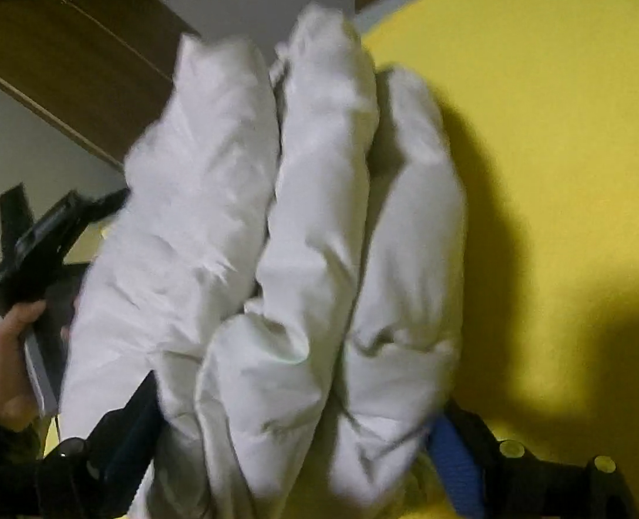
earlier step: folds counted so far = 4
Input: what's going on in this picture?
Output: a puffy white folded fabric item is bunched up between dark gripper fingers over a bright yellow surface, with someone's hand holding a dark device off to the left.
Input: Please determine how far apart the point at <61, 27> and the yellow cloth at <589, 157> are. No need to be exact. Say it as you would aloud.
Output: Fifty-four inches
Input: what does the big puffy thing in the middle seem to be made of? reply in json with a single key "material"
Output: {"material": "soft padded fabric"}
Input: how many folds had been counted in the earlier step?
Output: 4 folds
